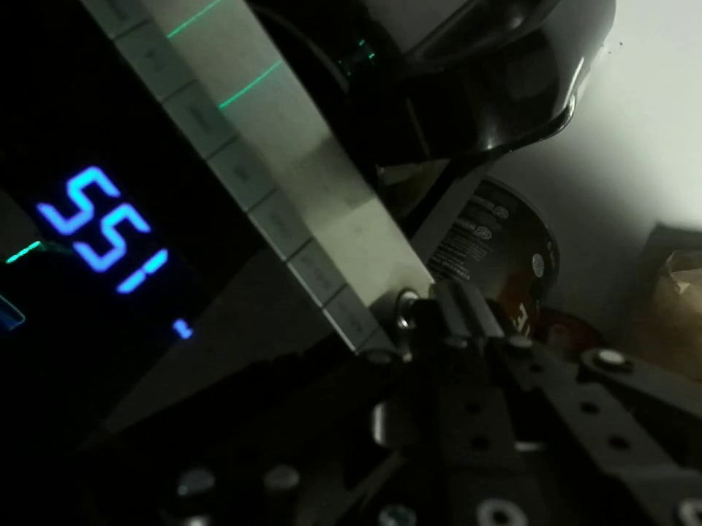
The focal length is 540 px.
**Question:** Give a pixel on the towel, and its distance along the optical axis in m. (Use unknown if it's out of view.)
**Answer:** unknown

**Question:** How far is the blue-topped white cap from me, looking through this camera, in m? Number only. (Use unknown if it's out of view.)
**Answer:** unknown

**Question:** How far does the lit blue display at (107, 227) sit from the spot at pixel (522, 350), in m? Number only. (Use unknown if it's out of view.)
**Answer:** 0.10

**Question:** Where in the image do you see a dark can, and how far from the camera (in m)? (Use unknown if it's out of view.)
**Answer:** (502, 242), 0.39m

